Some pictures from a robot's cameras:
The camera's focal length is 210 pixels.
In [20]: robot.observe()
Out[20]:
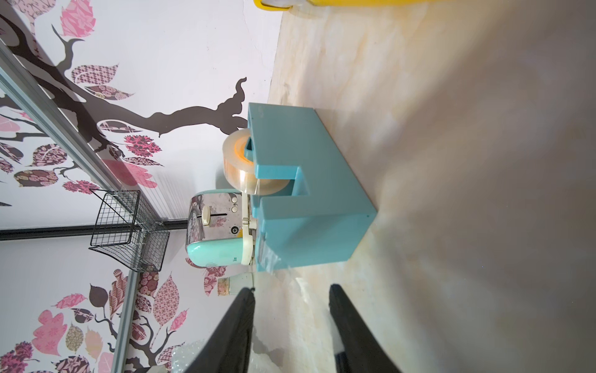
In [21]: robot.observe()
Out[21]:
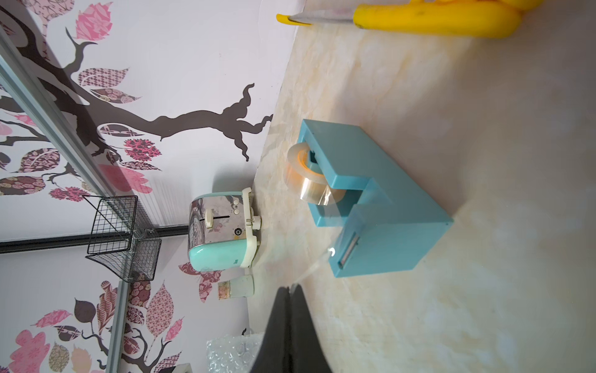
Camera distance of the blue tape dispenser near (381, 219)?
around 10.9 centimetres
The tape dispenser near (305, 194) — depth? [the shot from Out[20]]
around 11.0 centimetres
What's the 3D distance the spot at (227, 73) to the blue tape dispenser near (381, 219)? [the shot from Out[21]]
around 42.9 centimetres
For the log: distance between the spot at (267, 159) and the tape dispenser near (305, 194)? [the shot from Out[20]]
around 3.1 centimetres
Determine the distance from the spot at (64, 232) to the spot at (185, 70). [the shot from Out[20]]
around 91.7 centimetres
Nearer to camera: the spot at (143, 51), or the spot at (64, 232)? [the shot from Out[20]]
the spot at (143, 51)
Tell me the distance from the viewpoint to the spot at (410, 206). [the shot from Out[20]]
around 8.7 centimetres
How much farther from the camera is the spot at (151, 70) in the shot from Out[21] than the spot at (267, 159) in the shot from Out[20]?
27.6 centimetres
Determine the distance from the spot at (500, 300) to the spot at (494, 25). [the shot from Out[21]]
around 12.0 centimetres
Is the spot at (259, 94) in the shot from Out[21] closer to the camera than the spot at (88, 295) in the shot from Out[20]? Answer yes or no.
yes
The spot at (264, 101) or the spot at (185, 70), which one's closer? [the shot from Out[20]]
the spot at (185, 70)
